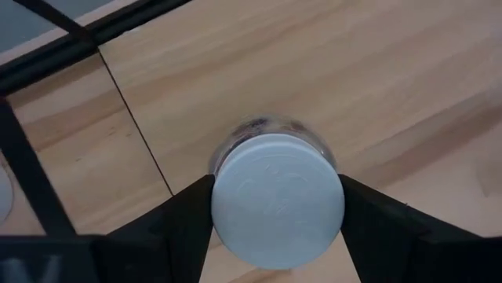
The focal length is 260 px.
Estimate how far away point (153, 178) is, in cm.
28.1
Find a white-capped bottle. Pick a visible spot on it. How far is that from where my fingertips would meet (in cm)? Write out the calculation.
Where the fingertips would meet: at (276, 188), depth ≈ 11.0 cm
White-capped bottle: at (276, 199), depth ≈ 8.8 cm
Ahead = object depth − fingertip depth = 8.8 − 11.0 = -2.2 cm
Right of the fingertips ≈ -0.2 cm
Down from the fingertips ≈ 0.0 cm
Total distance = √(ahead² + right² + down²) = √((-2.2)² + (-0.2)² + 0.0²) = 2.2 cm
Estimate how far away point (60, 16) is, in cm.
21.9
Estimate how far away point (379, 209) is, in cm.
7.4
